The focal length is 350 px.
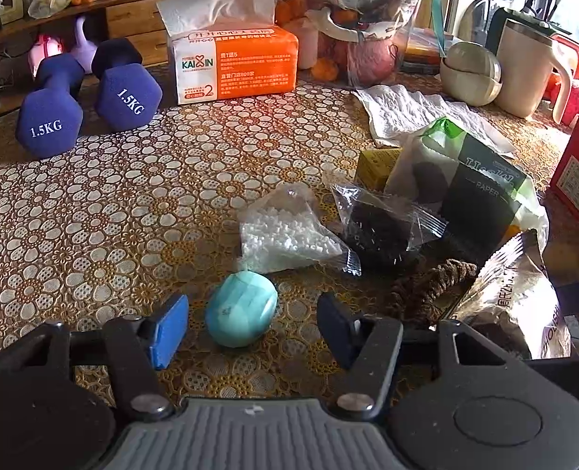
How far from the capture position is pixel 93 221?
0.213m

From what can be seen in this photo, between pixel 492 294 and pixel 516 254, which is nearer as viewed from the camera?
pixel 492 294

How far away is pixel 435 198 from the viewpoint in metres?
0.202

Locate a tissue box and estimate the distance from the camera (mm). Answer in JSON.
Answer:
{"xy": [233, 52], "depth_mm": 310}

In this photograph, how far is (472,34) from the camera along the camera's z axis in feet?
5.136

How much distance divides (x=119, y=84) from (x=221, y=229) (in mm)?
170

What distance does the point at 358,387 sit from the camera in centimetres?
6.7

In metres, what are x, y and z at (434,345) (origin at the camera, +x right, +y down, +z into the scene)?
(0.040, 0.030, 0.088)

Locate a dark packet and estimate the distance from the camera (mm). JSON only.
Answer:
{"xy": [383, 226], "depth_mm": 183}

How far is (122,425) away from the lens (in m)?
0.052

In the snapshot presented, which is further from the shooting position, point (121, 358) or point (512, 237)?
point (512, 237)

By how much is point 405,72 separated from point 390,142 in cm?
24.7

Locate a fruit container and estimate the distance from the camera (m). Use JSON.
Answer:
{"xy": [351, 19], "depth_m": 0.362}

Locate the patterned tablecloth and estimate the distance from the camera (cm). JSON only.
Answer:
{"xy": [69, 231], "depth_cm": 20.4}

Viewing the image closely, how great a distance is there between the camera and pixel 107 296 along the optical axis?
0.174 metres

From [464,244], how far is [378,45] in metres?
0.287

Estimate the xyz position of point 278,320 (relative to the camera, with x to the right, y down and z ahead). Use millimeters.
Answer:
(-5, 44, 178)

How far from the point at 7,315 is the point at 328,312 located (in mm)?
180

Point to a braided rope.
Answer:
(430,283)

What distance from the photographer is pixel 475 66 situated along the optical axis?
14.45 inches

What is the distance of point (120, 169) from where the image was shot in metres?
0.254

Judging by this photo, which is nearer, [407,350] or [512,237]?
[407,350]
